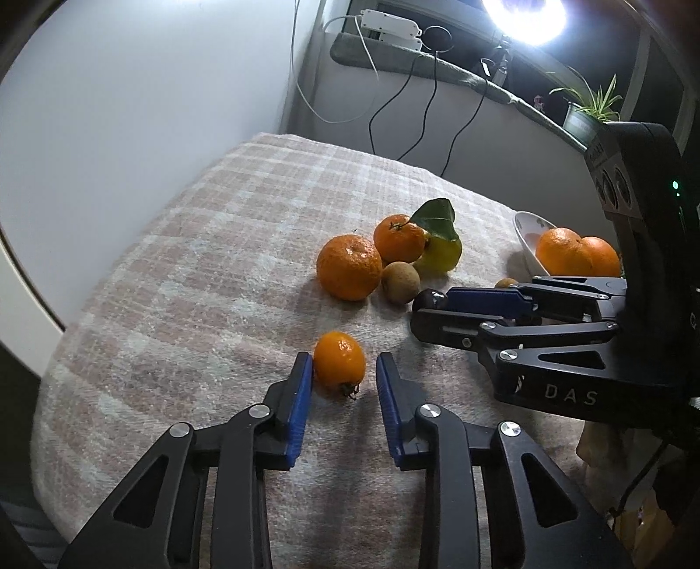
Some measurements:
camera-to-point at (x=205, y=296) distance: 13.9 centimetres
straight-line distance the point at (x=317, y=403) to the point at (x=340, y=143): 59.9 centimetres
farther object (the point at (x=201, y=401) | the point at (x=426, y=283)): The point at (x=426, y=283)
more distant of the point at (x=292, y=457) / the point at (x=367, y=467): The point at (x=367, y=467)
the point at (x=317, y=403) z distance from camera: 11.6 centimetres
